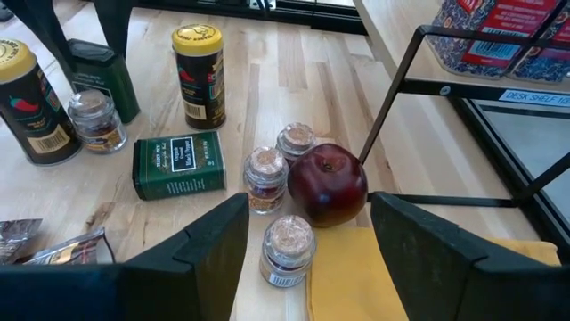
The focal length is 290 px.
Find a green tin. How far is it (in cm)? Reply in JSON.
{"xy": [179, 168], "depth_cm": 26.5}
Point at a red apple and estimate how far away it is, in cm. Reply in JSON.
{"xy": [327, 183], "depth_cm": 22.9}
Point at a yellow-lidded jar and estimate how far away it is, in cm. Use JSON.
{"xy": [197, 38], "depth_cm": 27.2}
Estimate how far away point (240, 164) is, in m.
0.318
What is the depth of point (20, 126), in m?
0.249
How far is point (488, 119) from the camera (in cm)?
39.7
